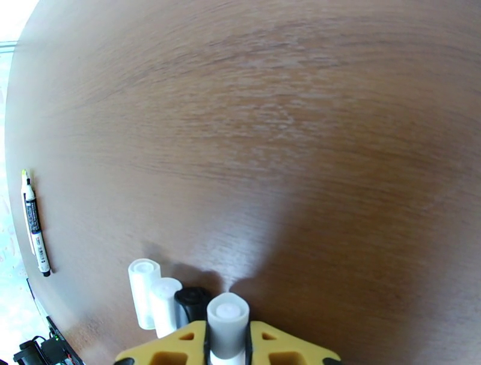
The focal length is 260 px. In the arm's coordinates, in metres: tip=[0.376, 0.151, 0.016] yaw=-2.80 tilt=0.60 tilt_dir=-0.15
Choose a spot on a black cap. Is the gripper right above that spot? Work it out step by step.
Black cap: at (192, 299)
Going straight down, the gripper lands at: (241, 326)
Error right in the picture ≈ -0.019 m
Error up in the picture ≈ 0.009 m
Picture right, in the arm's axes = (cos(yaw), sin(yaw)) = (cos(-2.80), sin(-2.80)) = (-0.942, -0.335)
Picture up, in the arm's axes = (-sin(yaw), cos(yaw)) = (0.335, -0.942)
Move = error right × picture right + error up × picture up = -0.019 × (-0.942, -0.335) + 0.009 × (0.335, -0.942) = (0.021, -0.002) m
Target = tip + move = (0.376, 0.151) + (0.021, -0.002) = (0.397, 0.149) m
Distance to move = √(0.021² + (-0.002)²) = 0.021 m
Lined up (within 0.02 m)? 0.021 ≥ 0.02, so no
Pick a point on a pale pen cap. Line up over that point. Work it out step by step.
Pale pen cap: at (226, 312)
Going straight down, the gripper lands at: (241, 326)
Error right in the picture ≈ -0.001 m
Error up in the picture ≈ 0.013 m
Picture right, in the arm's axes = (cos(yaw), sin(yaw)) = (cos(-2.80), sin(-2.80)) = (-0.942, -0.335)
Picture up, in the arm's axes = (-sin(yaw), cos(yaw)) = (0.335, -0.942)
Move = error right × picture right + error up × picture up = -0.001 × (-0.942, -0.335) + 0.013 × (0.335, -0.942) = (0.005, -0.012) m
Target = tip + move = (0.376, 0.151) + (0.005, -0.012) = (0.381, 0.139) m
Distance to move = √(0.005² + (-0.012)²) = 0.013 m
Lined up already (within 0.02 m)? 0.013 < 0.02, so yes
